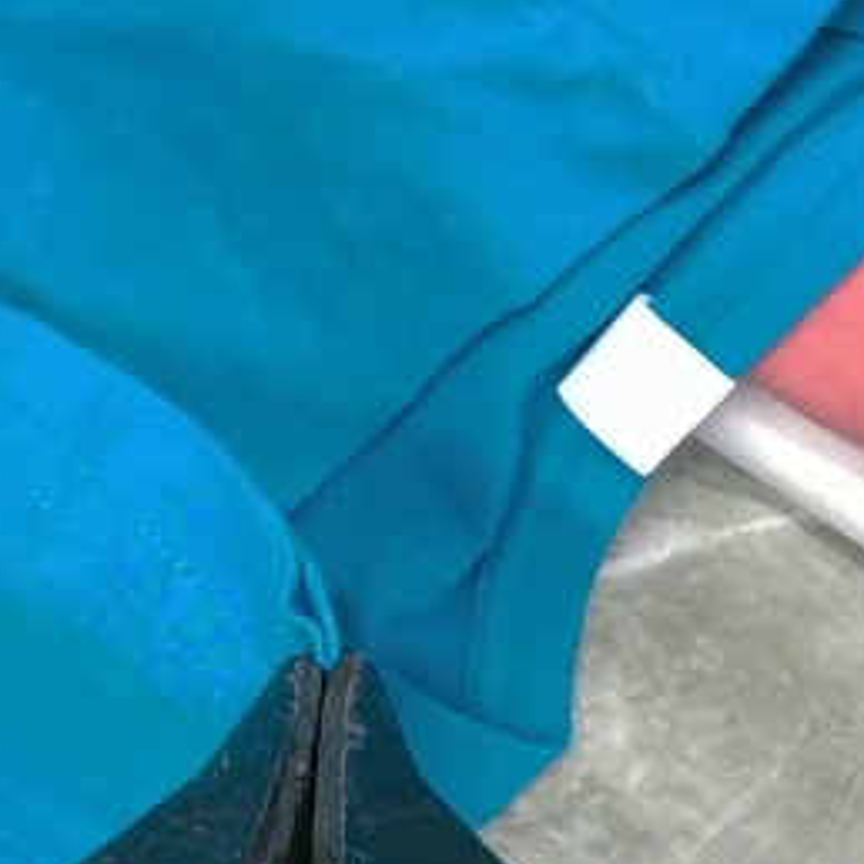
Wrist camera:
For someone looking through this camera's viewfinder, is the small white neck tag near (641,386) on their right or left?

Right.

Which image half, left or right, should the arm drop a lid in so it shares a side with the small white neck tag near (641,386)?

Right.

